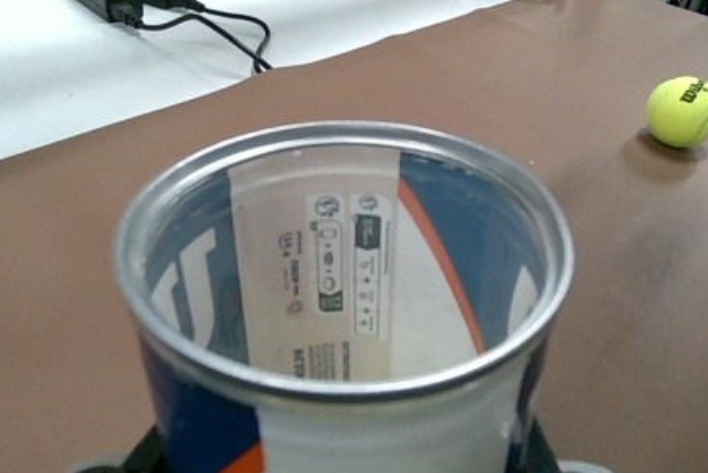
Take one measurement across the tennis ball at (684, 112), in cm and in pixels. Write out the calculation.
Real size ≈ 6.8 cm
Opposite edges: (684, 76), (684, 146)
Size in pixels = 146 - 76 = 70 px
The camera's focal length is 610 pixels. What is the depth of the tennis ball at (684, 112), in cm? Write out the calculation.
Distance from the camera = focal length × real size / size in pixels = 610 × 6.8 / 70 = 59.3 cm
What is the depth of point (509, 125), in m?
0.604
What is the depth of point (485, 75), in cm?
69.9
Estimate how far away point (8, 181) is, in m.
0.438
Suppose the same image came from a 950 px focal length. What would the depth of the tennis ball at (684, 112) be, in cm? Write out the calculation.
Distance from the camera = focal length × real size / size in pixels = 950 × 6.8 / 70 = 92.3 cm
